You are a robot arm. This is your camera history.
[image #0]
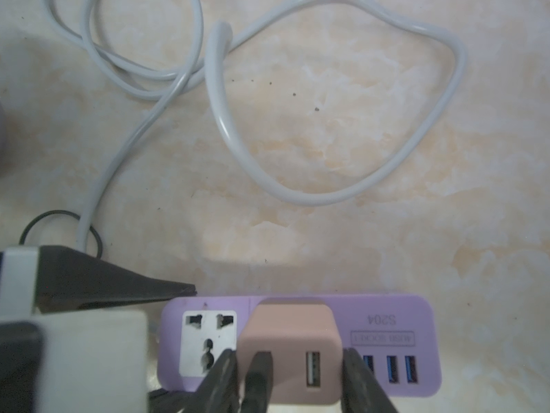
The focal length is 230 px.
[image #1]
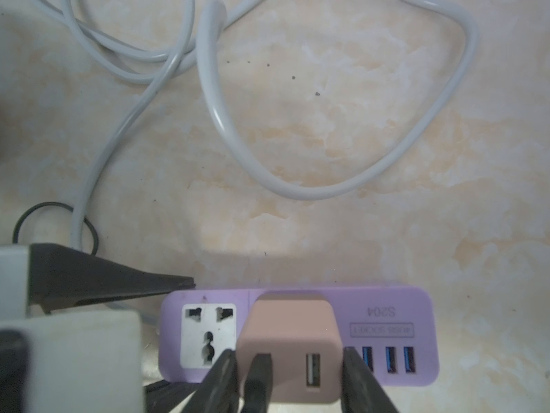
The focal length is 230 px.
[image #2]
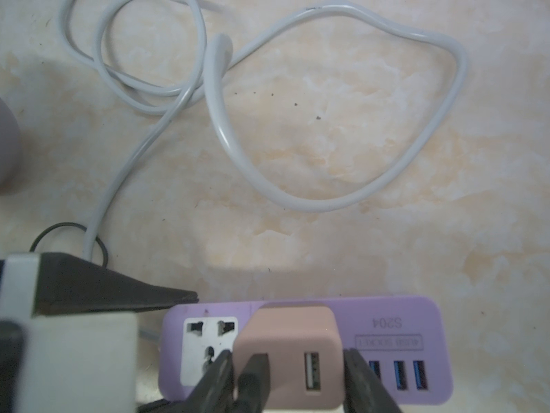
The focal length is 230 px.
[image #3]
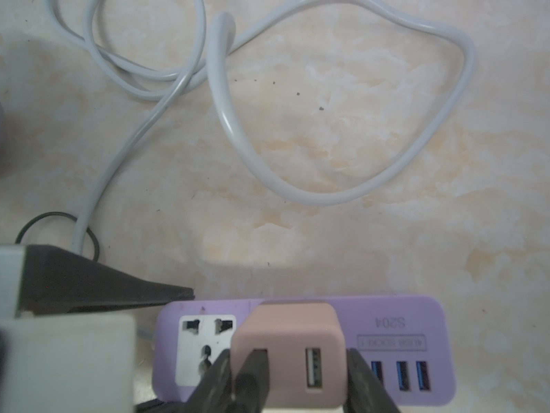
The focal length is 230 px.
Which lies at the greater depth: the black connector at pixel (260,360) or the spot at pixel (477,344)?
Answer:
spot at pixel (477,344)
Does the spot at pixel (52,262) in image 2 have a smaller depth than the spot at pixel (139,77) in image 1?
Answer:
yes
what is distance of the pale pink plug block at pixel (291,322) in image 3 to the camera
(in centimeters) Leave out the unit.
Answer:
8.1
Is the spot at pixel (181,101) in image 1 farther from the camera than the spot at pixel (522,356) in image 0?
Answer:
yes
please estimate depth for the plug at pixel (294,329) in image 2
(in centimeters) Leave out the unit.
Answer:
8.2
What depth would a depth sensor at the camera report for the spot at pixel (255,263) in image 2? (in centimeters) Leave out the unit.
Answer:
16.6
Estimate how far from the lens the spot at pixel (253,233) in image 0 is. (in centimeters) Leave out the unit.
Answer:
17.2
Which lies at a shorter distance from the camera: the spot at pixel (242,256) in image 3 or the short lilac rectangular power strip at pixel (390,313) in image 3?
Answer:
short lilac rectangular power strip at pixel (390,313) in image 3
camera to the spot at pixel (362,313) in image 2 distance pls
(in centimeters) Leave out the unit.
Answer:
11.1
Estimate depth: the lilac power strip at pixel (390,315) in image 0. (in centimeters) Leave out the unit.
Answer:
11.1
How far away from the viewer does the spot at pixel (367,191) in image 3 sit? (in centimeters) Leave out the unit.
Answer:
15.5
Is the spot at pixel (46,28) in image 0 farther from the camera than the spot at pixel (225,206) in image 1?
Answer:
yes
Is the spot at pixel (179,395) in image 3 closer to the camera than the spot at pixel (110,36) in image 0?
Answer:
yes
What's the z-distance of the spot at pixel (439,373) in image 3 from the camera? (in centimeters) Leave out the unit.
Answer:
9.7
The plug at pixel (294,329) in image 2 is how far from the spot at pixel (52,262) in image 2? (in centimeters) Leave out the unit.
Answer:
10.2
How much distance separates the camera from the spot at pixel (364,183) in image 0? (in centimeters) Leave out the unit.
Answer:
16.1
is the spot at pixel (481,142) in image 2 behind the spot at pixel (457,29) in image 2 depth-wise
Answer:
no
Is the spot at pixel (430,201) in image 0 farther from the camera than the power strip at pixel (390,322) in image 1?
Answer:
yes
